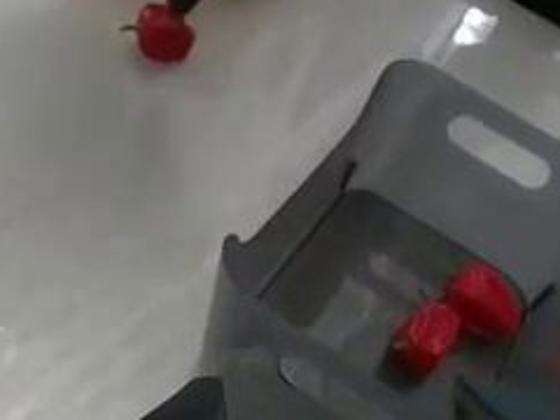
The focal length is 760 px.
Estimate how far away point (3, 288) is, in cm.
32.4
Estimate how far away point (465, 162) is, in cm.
39.5
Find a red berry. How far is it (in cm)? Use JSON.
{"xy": [162, 33], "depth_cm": 43.9}
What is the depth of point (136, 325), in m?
0.331
